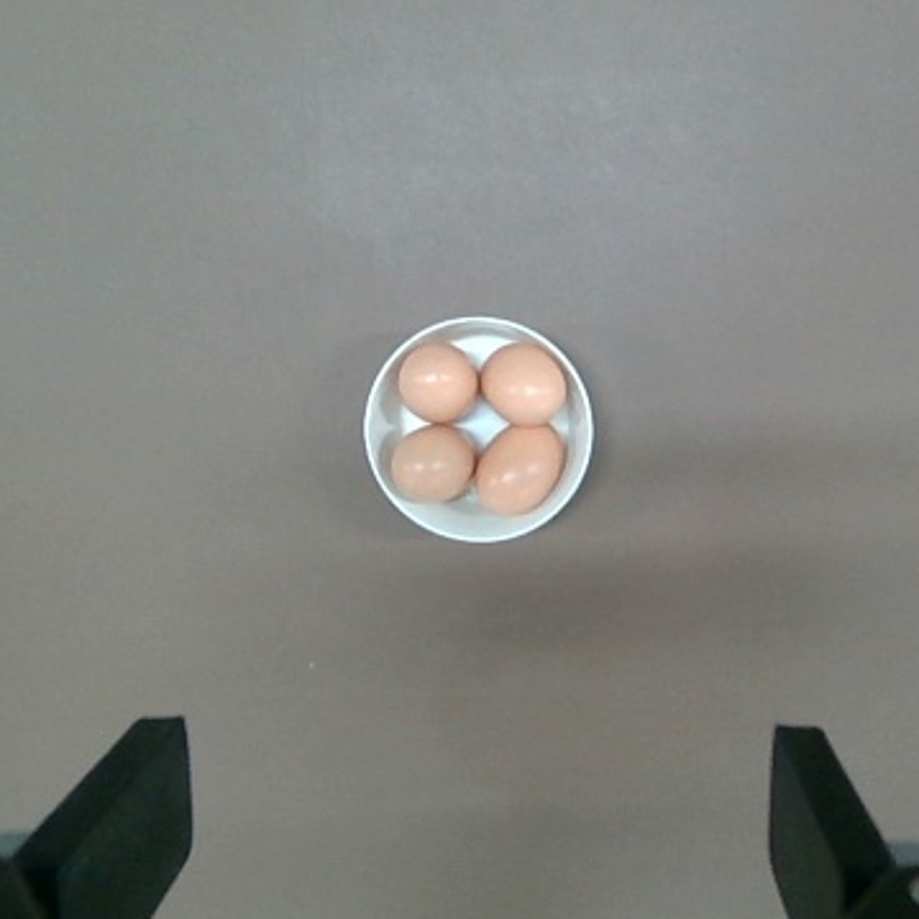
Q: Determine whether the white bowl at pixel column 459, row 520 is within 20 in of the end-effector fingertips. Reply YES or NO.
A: YES
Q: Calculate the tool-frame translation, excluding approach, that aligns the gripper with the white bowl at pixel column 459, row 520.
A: left by 1.5 in; down by 2.2 in
